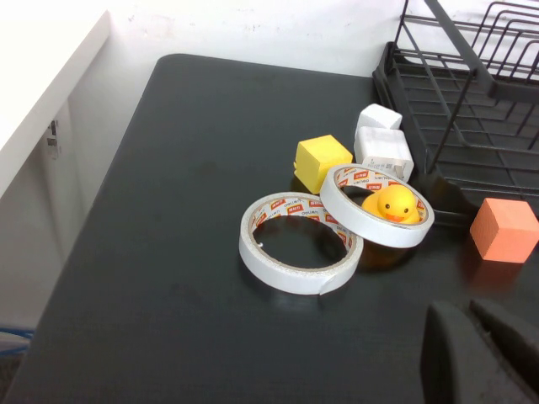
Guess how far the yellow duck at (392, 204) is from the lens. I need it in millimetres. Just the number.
395
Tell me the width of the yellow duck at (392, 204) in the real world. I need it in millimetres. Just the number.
40
